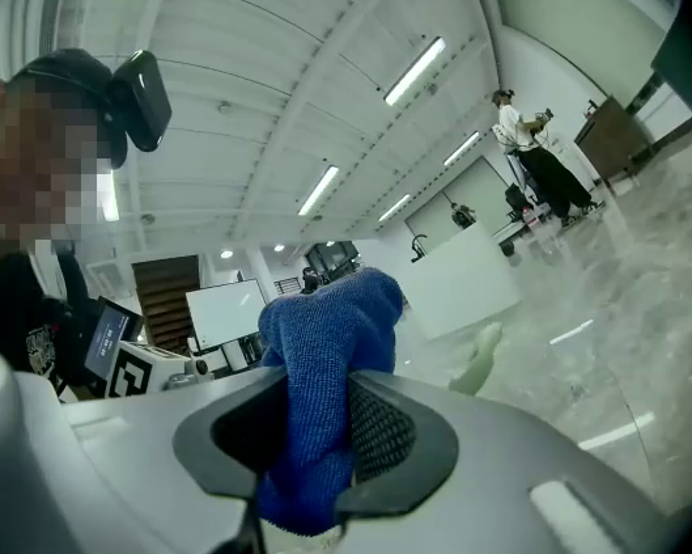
Pixel x=213, y=360 appears at a camera distance of 2.86 metres.
The scene depth at pixel x=224, y=140 is 1.79 metres.
The image puts pixel x=377, y=174 at a depth of 4.12 metres.
